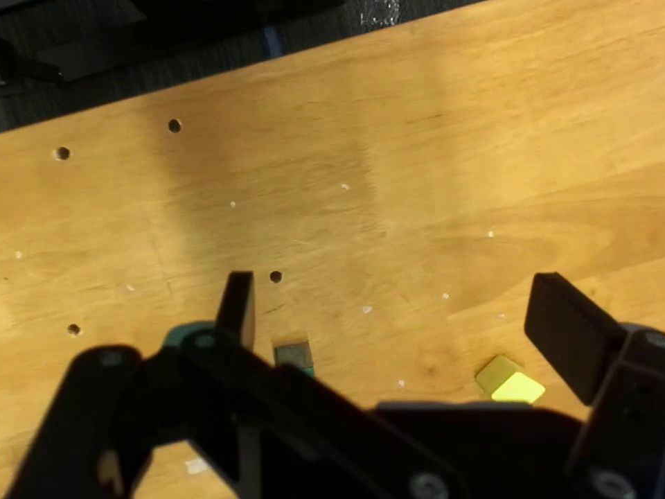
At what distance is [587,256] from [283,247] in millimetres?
245

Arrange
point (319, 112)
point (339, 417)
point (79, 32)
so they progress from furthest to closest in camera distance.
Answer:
point (79, 32) → point (319, 112) → point (339, 417)

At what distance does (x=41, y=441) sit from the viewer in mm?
81

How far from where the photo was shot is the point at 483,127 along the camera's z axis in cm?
39.4

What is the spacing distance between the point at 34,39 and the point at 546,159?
1.07 m

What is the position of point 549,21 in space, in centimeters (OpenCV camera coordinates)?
(15.9, -16.7, 38.3)

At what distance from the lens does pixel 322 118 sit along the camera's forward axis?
380 mm

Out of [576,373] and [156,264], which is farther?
[156,264]

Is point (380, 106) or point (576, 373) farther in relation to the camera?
point (380, 106)

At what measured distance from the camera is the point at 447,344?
425 mm

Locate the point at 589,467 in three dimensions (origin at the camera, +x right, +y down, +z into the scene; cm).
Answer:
(3.5, 3.0, 7.2)

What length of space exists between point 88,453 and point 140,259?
1.071ft

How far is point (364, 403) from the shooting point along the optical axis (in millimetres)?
425

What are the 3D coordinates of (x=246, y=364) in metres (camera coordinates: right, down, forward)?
(-0.017, 0.023, 0.101)

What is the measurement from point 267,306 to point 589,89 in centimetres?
29.8

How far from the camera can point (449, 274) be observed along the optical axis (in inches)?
16.31

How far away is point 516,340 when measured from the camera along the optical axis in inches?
16.94

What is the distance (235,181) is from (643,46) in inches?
12.65

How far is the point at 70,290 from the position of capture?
0.38 m

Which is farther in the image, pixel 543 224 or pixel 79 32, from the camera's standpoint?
pixel 79 32

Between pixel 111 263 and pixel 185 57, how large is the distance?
825 mm

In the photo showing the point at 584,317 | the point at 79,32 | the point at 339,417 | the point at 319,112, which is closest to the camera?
the point at 339,417

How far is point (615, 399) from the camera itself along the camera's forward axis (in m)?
0.09
